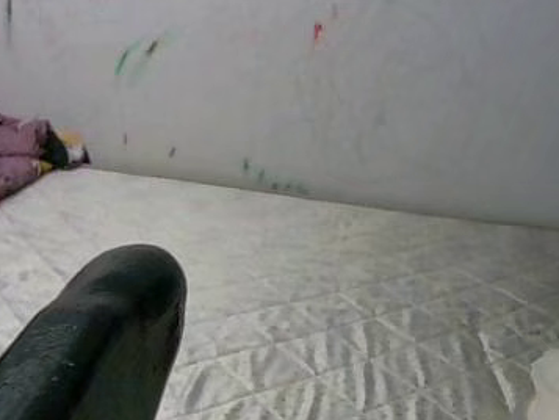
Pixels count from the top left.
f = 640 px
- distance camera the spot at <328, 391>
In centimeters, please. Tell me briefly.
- Looking through the camera, the spot at <328, 391> is about 83.1 centimeters away.
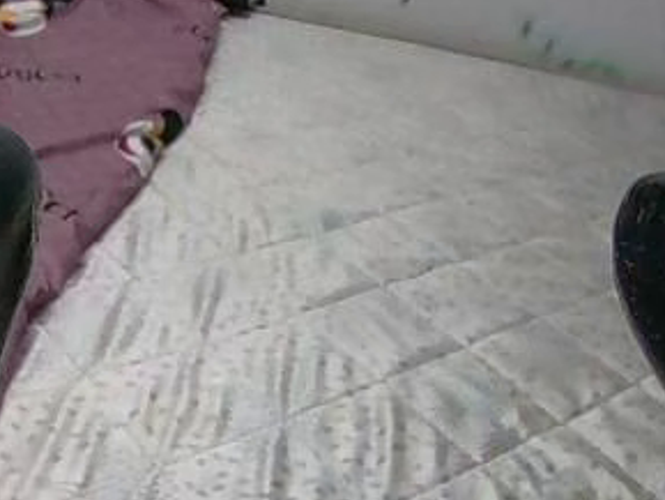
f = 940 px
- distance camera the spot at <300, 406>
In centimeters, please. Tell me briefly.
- Looking through the camera, the spot at <300, 406> is about 69.0 centimeters away.
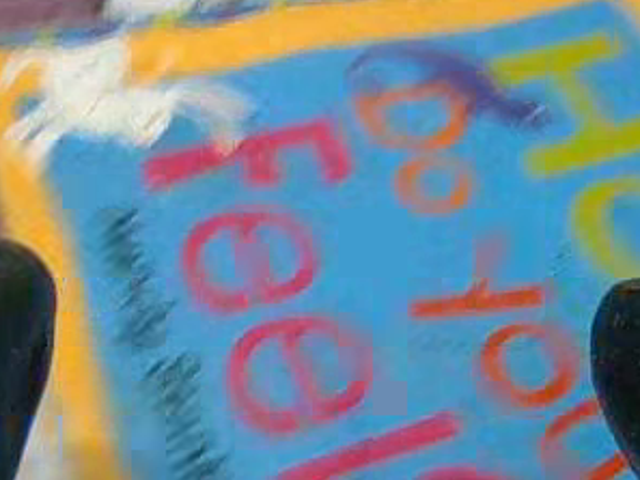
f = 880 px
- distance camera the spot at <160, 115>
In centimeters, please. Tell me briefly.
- Looking through the camera, the spot at <160, 115> is about 17.4 centimeters away.
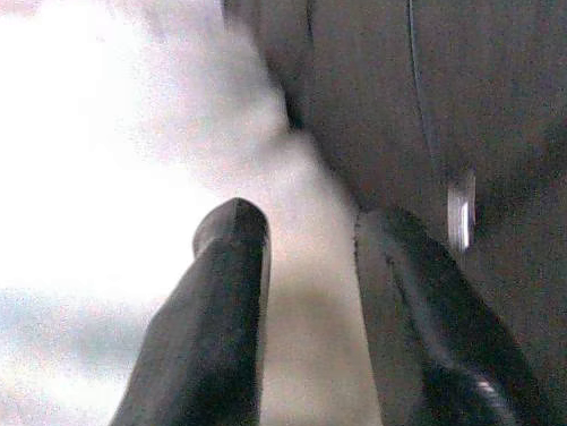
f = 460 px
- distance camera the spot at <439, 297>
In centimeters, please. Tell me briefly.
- Looking through the camera, the spot at <439, 297> is about 6.6 centimeters away.
